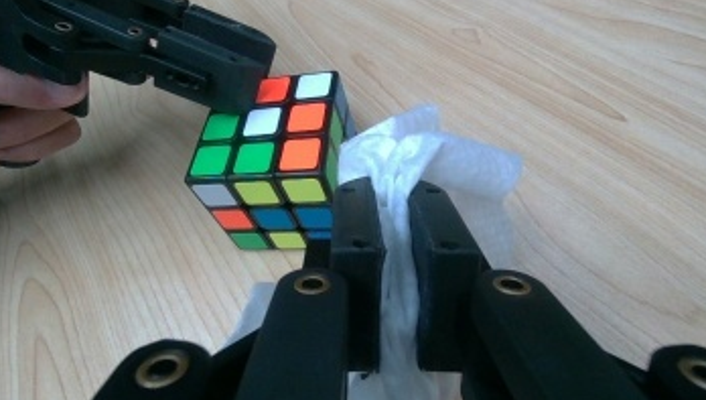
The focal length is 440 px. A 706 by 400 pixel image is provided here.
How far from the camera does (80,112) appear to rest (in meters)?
0.200

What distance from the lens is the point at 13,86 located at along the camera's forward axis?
0.546 ft

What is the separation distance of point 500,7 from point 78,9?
0.231m

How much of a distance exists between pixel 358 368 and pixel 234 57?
5.17 inches

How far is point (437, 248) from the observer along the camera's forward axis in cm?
7.7

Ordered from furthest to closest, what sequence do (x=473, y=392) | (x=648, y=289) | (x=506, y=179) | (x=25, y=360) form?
1. (x=25, y=360)
2. (x=648, y=289)
3. (x=506, y=179)
4. (x=473, y=392)

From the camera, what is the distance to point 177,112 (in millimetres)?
283

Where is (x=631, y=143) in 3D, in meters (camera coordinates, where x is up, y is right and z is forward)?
(0.026, 0.126, 0.200)

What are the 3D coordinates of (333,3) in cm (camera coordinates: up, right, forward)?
(14.2, -1.4, 31.6)

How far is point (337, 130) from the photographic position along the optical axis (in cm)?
17.9

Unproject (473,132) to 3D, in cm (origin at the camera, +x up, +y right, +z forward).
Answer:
(3.4, 6.1, 22.3)

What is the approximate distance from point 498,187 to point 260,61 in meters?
0.113

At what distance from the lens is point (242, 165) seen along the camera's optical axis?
164mm

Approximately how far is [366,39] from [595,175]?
161mm

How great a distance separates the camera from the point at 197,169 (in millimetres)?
168

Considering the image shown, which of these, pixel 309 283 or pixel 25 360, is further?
pixel 25 360

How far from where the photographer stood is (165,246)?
0.731 feet

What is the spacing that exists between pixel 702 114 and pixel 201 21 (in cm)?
22.6

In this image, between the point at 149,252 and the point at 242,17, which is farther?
the point at 242,17

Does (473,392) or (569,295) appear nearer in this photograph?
(473,392)

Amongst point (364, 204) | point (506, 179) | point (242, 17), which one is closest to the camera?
point (364, 204)

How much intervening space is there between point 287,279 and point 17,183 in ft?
0.956

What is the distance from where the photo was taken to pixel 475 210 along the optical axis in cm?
14.3
